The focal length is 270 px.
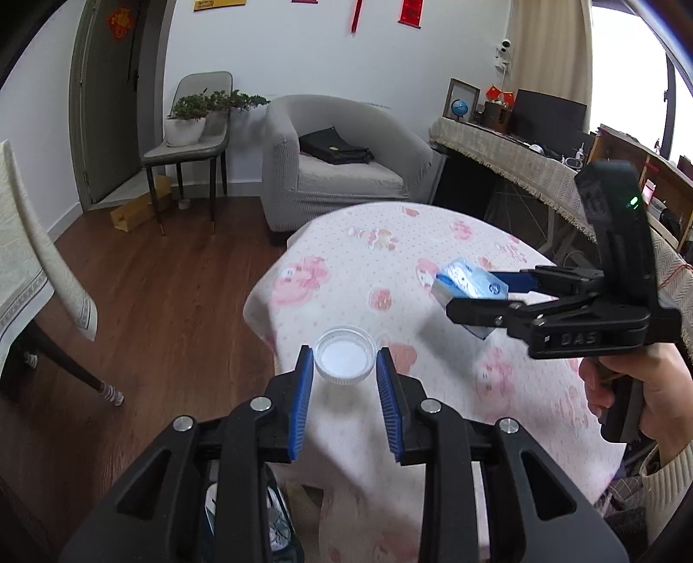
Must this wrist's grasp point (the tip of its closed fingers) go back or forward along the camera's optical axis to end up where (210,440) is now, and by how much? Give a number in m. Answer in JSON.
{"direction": "back", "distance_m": 0.069}

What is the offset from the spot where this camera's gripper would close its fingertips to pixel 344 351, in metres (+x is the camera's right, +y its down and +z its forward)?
(0.001, -0.002, 0.001)

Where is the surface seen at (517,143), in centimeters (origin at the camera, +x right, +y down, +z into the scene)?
(76.8, -63.5, 87.3)

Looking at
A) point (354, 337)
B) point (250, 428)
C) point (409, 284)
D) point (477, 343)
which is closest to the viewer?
point (250, 428)

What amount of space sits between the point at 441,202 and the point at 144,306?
1644 millimetres

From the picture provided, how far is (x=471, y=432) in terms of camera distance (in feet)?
0.220

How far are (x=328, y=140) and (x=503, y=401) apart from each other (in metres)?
1.328

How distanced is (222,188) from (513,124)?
6.364ft

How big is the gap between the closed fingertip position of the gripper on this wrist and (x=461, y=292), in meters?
0.094

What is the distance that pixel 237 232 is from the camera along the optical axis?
1.220 m

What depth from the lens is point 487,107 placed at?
1277 mm

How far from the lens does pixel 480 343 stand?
0.695 ft

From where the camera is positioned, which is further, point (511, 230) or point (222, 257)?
point (511, 230)

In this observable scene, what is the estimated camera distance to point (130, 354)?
24.72 inches

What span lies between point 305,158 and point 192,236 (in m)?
0.664

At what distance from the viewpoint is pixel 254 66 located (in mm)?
1032

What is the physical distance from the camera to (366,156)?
1.175 m

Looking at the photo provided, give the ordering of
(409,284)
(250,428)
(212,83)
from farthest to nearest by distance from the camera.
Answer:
(212,83) > (409,284) > (250,428)

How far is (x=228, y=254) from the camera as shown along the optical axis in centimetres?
108.1

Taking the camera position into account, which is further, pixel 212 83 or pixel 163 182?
pixel 163 182

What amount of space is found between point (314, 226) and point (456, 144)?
4.638ft

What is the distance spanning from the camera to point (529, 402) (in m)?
0.166

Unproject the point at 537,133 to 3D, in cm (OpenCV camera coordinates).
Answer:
(114.2, -90.7, 106.8)

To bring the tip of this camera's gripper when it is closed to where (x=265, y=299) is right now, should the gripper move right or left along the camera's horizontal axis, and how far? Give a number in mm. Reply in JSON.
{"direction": "left", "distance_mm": 66}

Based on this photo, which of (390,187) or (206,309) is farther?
(390,187)

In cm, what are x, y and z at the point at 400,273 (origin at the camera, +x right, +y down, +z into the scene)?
(5.8, -1.4, 27.0)

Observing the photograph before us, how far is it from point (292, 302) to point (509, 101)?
1.959 meters
